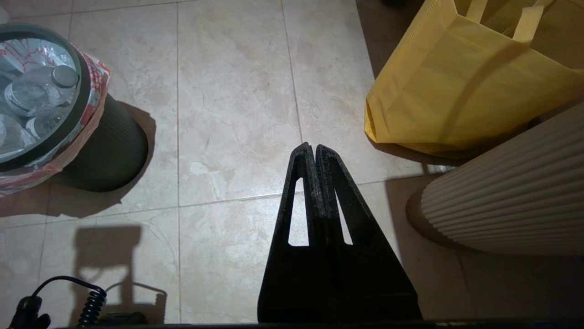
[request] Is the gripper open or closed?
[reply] It is closed.
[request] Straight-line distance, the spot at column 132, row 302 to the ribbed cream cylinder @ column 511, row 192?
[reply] approx. 719 mm
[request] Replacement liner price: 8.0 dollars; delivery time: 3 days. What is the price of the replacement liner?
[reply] 8.0 dollars
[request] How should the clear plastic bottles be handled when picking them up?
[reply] Grip them gently so the thin plastic doesn't get crushed.
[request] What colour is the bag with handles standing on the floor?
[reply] The bag with handles is yellow.
